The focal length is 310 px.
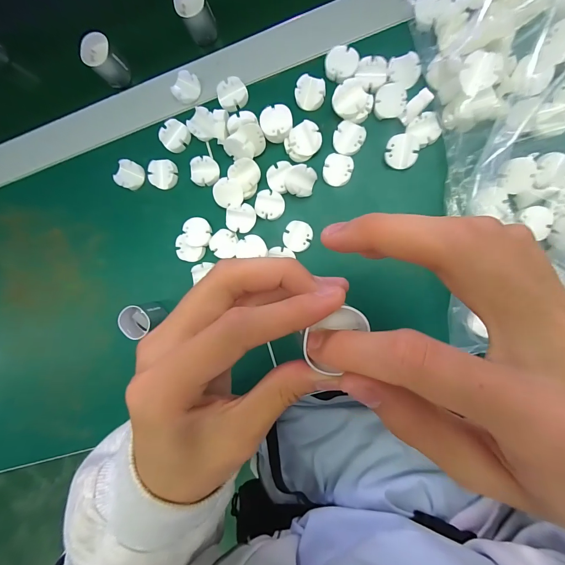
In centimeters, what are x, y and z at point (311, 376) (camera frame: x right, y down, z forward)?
(1.3, 4.1, 13.5)

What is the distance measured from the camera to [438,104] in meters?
0.255

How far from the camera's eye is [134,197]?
30.8 centimetres

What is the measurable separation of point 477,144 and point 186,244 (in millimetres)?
262

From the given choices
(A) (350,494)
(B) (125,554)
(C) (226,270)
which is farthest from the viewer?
(A) (350,494)

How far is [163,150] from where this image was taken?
0.298 m

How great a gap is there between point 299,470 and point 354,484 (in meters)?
0.074

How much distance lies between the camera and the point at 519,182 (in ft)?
0.816

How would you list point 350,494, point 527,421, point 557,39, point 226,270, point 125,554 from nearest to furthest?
point 527,421 → point 226,270 → point 125,554 → point 557,39 → point 350,494

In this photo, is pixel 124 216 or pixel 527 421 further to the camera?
pixel 124 216

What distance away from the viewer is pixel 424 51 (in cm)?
25.6

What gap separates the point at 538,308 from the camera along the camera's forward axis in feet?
0.300

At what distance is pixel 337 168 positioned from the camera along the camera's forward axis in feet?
0.894

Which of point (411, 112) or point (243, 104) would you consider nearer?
point (411, 112)

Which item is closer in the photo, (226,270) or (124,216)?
(226,270)

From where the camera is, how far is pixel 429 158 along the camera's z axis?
0.268 meters

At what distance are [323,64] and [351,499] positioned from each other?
40.8 centimetres

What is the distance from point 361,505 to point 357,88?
1.244 feet

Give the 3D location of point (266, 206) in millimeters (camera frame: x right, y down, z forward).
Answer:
(-15, -71, 284)

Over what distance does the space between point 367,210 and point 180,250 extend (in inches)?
7.09

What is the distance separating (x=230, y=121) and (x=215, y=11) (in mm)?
927

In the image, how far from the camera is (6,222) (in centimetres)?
32.9

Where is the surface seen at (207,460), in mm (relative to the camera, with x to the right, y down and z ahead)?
(-32, 76, 132)
